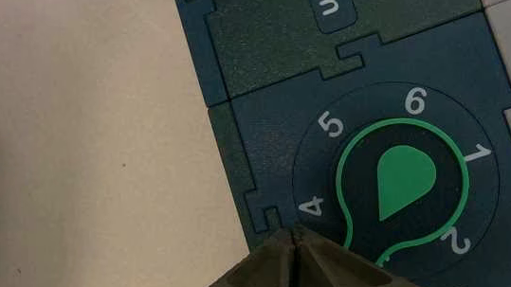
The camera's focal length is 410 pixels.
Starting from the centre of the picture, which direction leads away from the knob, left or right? left
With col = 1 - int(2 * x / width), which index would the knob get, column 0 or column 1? column 0
